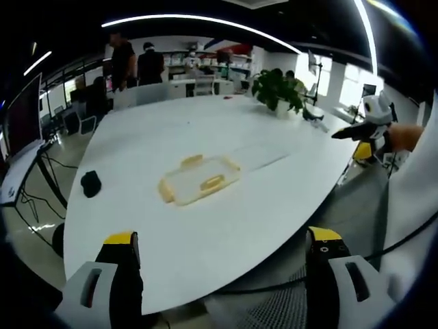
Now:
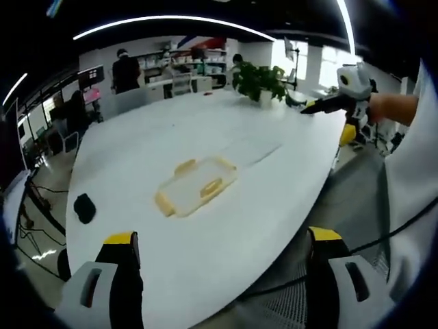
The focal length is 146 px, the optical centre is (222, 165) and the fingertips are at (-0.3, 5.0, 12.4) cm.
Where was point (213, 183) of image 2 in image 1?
[214, 178]
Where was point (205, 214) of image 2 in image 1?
[204, 206]
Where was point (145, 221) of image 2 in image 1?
[146, 206]
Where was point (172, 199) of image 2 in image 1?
[174, 188]
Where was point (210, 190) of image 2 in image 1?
[211, 185]
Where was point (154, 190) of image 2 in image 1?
[158, 177]
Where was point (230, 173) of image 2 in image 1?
[233, 172]
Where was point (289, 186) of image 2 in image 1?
[291, 194]
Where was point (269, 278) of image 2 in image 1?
[257, 278]
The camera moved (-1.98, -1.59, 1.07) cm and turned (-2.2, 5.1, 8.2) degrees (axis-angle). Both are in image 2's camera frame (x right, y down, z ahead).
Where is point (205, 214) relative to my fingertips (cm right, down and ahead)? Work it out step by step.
Same point in image 1: (204, 206)
Lens distortion: small
With the camera's turn undone = (204, 206) rotated by (2.2, -5.1, -8.2) degrees = (197, 204)
Disparity in y = 204 - 214 = -10 px
Pixels from centre = 204 - 165 = 39 px
Depth = (focal length * move down - pixels from centre * move ahead) / disparity = (146 * (-1.59) - 39 * 1.07) / (-10) = (-232.14 - 41.73) / (-10) = -273.87 / (-10) = 27.4 cm
Right of the camera: about -3.4 cm
Down from the camera: about 9.6 cm
From the fingertips = (right, down, depth) - fingertips = (-3.4, 9.6, 27.4) - (-0.3, 5.0, 12.4) = (-3.1, 4.6, 15.0) cm
Between the fingers? no
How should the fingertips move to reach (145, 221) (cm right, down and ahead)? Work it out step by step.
Same point in image 1: (146, 206)
Lens distortion: too large to triangulate
Depth by eye: about 25.0 cm
Right of the camera: about -15.8 cm
Down from the camera: about 11.3 cm
From the fingertips = (right, down, depth) - fingertips = (-15.8, 11.3, 25.0) - (-0.3, 5.0, 12.4) = (-15.5, 6.3, 12.6) cm
Between the fingers? no
